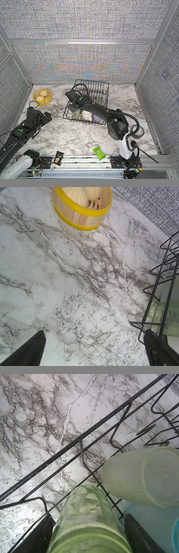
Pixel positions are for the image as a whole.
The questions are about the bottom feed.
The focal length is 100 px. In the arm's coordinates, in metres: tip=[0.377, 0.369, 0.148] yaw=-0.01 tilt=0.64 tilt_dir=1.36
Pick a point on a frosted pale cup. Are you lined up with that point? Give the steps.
Frosted pale cup: pixel (149, 476)
Going straight down, the gripper lands at: (86, 520)
Gap right in the image: about 0.059 m
Gap up in the image: about 0.039 m
Image right, in the arm's axes = (cos(yaw), sin(yaw)) = (cos(-0.01), sin(-0.01)) = (1.000, -0.010)
Image up, in the arm's axes = (-sin(yaw), cos(yaw)) = (0.010, 1.000)
Move = gap right * image right + gap up * image up = 0.059 * (1.000, -0.010) + 0.039 * (0.010, 1.000) = (0.059, 0.038) m
Goal = tip + move = (0.377, 0.369) + (0.059, 0.038) = (0.436, 0.407) m
Length of the move = sqrt(0.059^2 + 0.038^2) = 0.070 m
Lined up (within 0.02 m)? 0.070 >= 0.02, so no
